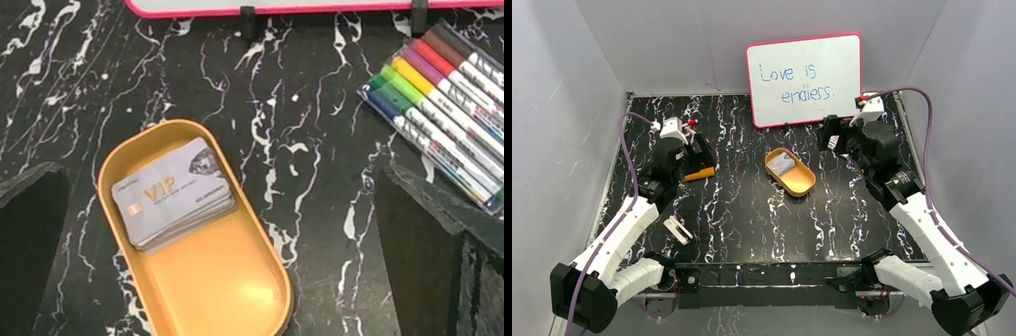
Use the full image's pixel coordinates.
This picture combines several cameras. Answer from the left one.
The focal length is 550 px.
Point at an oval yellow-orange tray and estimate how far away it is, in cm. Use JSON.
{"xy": [215, 308], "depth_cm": 41.6}
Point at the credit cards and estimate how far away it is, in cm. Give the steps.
Location: (172, 195)
Edges: (124, 222), (220, 170)
Apparent span = √((220 − 124)² + (222 − 170)²) = 109 px
True span ≈ 8.6 cm
Depth = focal length × true span ÷ apparent span = 550 × 8.6 ÷ 109 = 43.4 cm
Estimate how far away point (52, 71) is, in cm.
55.1
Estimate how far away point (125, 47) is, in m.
0.55
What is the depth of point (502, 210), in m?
0.41
